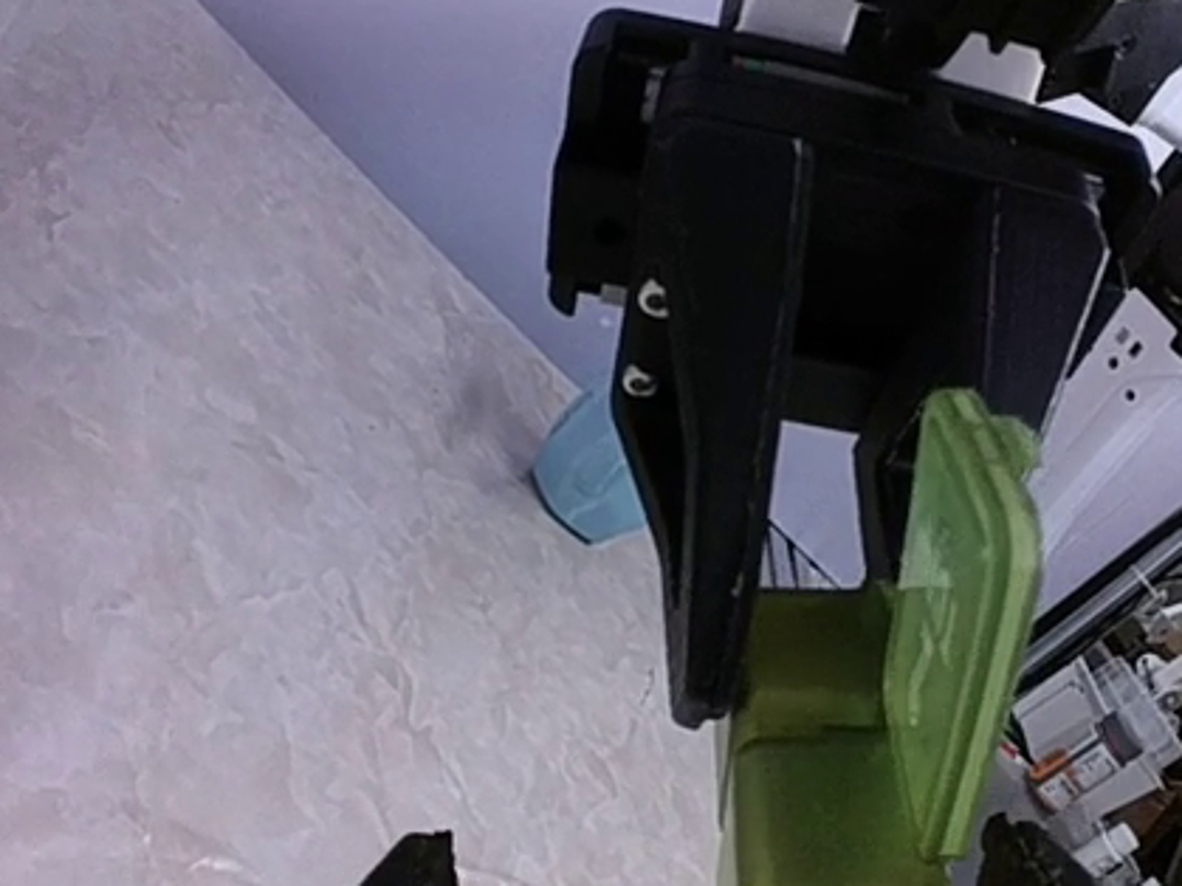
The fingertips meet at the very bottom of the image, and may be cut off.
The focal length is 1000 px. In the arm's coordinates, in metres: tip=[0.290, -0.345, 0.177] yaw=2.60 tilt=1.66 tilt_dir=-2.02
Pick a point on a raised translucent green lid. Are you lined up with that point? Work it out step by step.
Raised translucent green lid: at (966, 605)
Going straight down, the gripper lands at: (720, 875)
Error right in the image: about -0.009 m, ignoring height (the point only appears right of the landing spot because of the viewpoint)
Error up in the image: about -0.001 m
Image right, in the arm's axes = (cos(yaw), sin(yaw)) = (cos(2.60), sin(2.60)) = (-0.857, 0.516)
Image up, in the arm's axes = (-sin(yaw), cos(yaw)) = (-0.516, -0.857)
Move = error right * image right + error up * image up = -0.009 * (-0.857, 0.516) + (-0.001) * (-0.516, -0.857) = (0.008, -0.004) m
Target = tip + move = (0.290, -0.345) + (0.008, -0.004) = (0.298, -0.349) m
Distance to move = sqrt(0.008^2 + (-0.004)^2) = 0.009 m
Lined up (within 0.02 m)? 0.009 < 0.02, so yes
